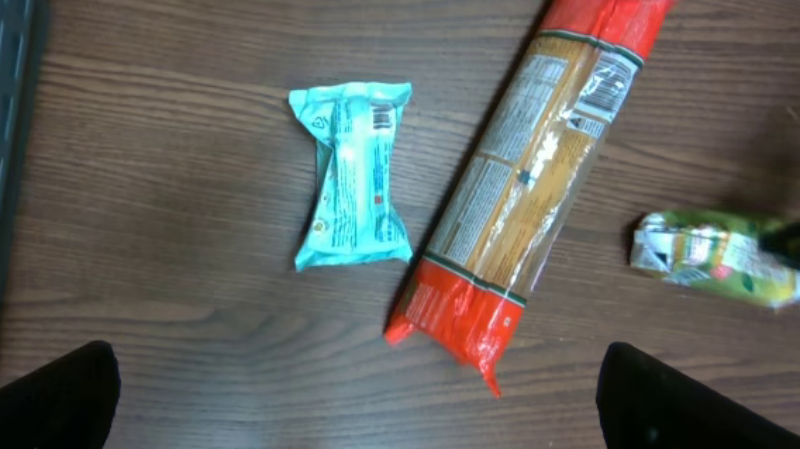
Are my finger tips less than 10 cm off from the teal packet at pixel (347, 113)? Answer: No
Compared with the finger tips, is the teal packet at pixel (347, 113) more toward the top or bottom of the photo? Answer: Top
